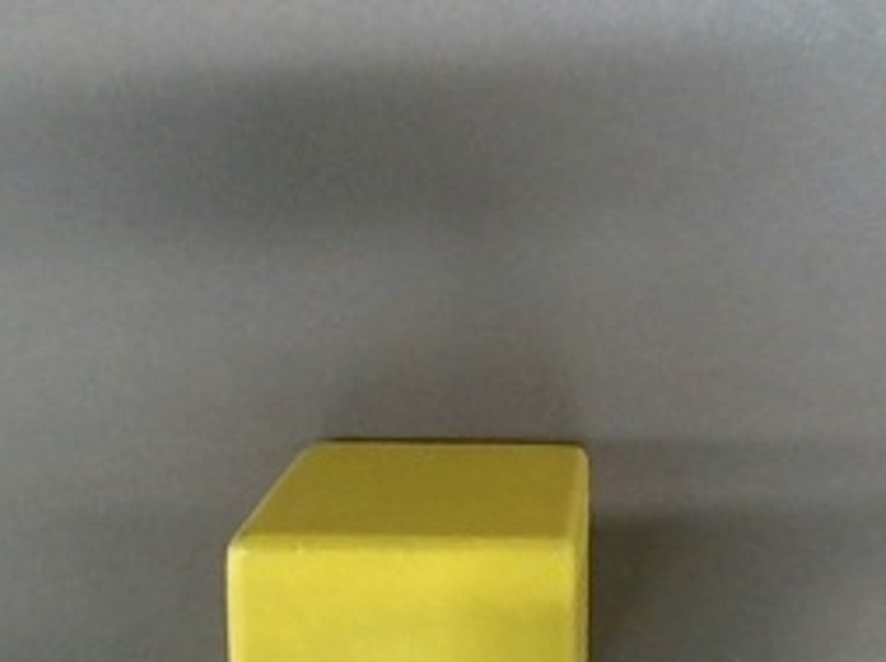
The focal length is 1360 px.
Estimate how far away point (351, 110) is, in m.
0.22
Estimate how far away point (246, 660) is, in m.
0.19
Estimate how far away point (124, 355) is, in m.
0.23
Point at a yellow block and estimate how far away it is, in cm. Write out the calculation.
Position in the image: (404, 572)
Edge pixels: (229, 651), (583, 651)
Size in the image = 583 - 229 = 354 px
True size ≈ 5.1 cm
Depth = focal length · true size / size in the image = 1360 · 5.1 / 354 = 19.6 cm
